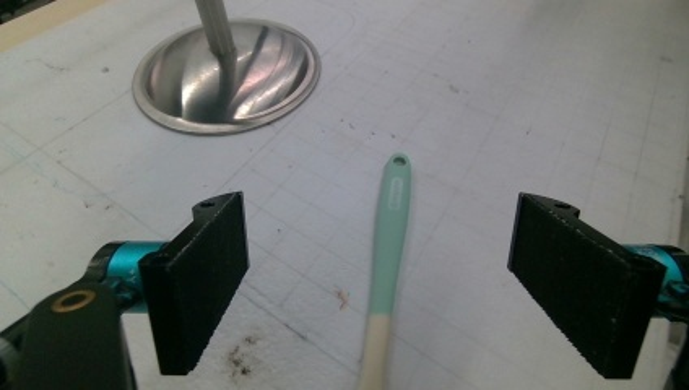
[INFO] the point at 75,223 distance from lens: 203 millimetres
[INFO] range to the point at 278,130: 251 millimetres
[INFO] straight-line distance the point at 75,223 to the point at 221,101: 120 millimetres
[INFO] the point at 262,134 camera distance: 248 millimetres
